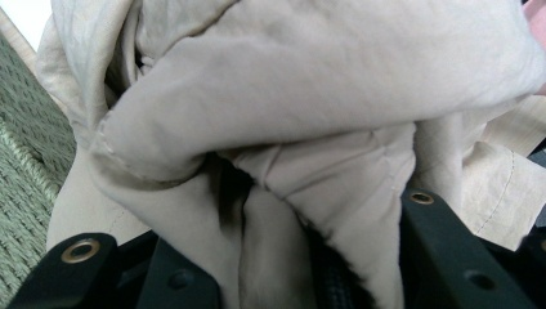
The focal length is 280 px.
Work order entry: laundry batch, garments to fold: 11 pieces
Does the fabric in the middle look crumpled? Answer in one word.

Yes

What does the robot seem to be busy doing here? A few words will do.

Handling a piece of fabric

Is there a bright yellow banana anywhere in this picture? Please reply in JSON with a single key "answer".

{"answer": "no"}

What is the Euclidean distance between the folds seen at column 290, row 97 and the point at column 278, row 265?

37mm

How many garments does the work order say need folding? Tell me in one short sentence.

The work order lists 11 pieces to fold.

